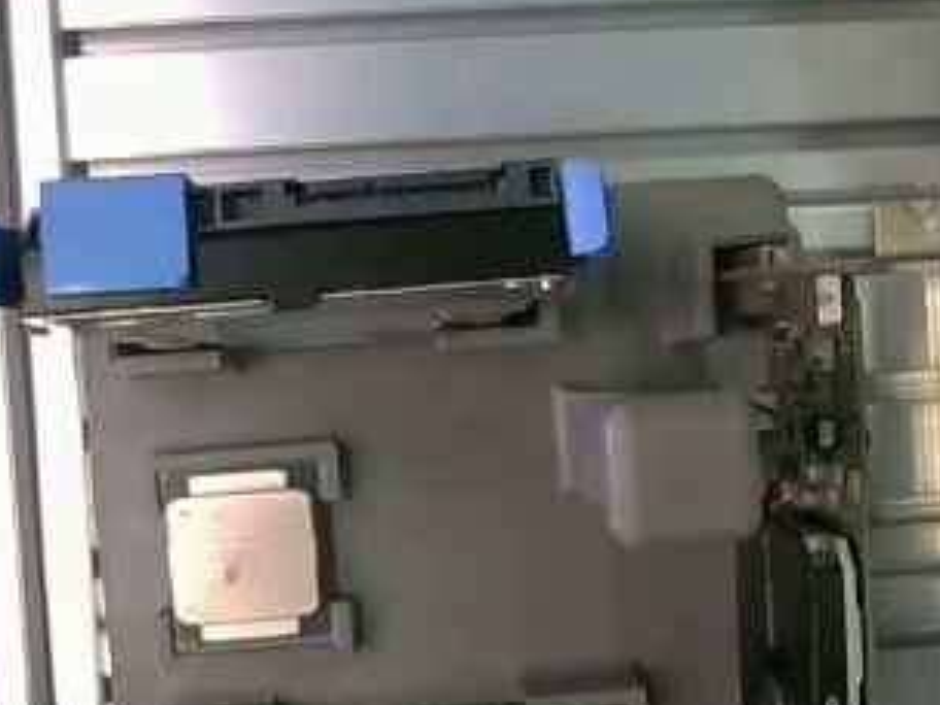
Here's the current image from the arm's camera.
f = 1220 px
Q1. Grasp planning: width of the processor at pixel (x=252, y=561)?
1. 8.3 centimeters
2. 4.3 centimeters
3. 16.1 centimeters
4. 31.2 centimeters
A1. 2

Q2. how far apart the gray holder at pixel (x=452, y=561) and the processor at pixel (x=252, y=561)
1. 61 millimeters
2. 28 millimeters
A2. 1

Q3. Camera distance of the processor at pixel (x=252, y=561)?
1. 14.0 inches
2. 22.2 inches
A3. 1

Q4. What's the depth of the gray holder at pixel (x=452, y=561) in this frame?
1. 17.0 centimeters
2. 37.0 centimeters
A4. 2

